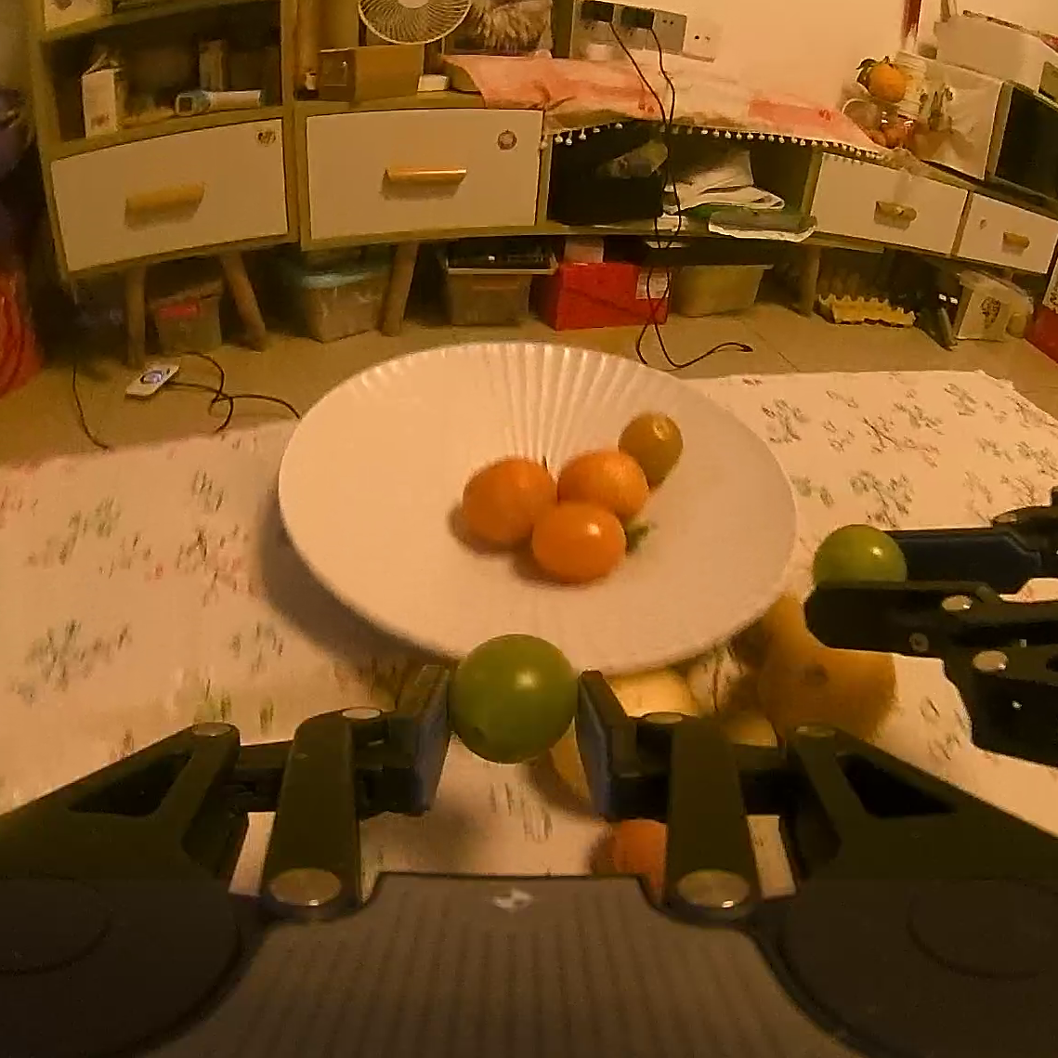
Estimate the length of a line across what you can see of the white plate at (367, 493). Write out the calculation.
Physical size ≈ 20.5 cm
Edges: (277, 479), (798, 530)
Size in pixels = √((798 − 277)² + (530 − 479)²) = 523 px
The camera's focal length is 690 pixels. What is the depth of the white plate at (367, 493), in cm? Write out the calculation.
Depth = focal length × physical size ÷ size in pixels = 690 × 20.5 ÷ 523 = 27.0 cm
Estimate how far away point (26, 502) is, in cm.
29.5
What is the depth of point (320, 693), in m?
0.223
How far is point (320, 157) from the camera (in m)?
0.882
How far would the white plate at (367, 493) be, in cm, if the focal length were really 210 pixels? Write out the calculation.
Depth = focal length × physical size ÷ size in pixels = 210 × 20.5 ÷ 523 = 8.2 cm
